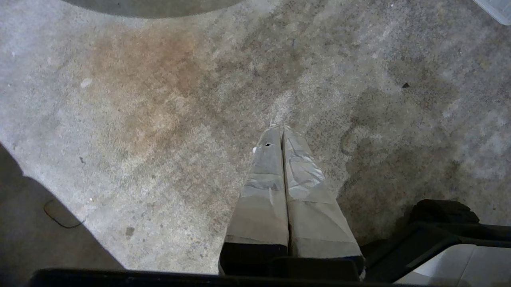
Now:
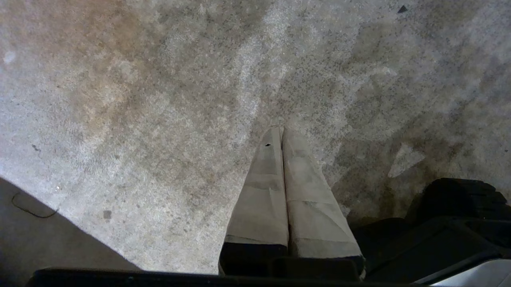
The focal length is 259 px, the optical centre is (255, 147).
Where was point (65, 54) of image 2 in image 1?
[132, 85]
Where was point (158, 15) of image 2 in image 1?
[216, 66]
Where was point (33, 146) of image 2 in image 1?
[80, 158]
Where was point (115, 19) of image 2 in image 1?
[180, 64]
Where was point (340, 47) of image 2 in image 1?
[357, 107]
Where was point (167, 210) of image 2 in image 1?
[188, 233]
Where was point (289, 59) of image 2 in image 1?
[315, 111]
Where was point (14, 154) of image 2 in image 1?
[60, 163]
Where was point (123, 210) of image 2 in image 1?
[146, 229]
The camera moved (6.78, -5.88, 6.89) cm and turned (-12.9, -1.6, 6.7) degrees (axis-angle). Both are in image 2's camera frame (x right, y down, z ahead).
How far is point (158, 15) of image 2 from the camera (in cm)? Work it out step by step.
In image 1: (216, 66)
Lens distortion: small
With the camera's turn undone = (216, 66) rotated by (12.9, 1.6, -6.7) degrees = (206, 2)
Disparity in x = 206 - 158 = 48 px
Pixels from centre = 206 - 255 = -49 px
Depth = (focal length × move right - pixels from centre × move ahead) / disparity = (259 × 6.78 - (-49) × 6.89) / 48 = (1756.02 - (-337.61)) / 48 = 2093.63 / 48 = 43.6 cm
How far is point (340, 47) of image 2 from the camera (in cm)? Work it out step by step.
In image 1: (357, 107)
Lens distortion: small
With the camera's turn undone = (357, 107) rotated by (12.9, 1.6, -6.7) degrees = (363, 30)
Disparity in x = 363 - 340 = 23 px
Pixels from centre = 363 - 255 = 108 px
Depth = (focal length × move right - pixels from centre × move ahead) / disparity = (259 × 6.78 - 108 × 6.89) / 23 = (1756.02 - 744.12) / 23 = 1011.9 / 23 = 44.0 cm
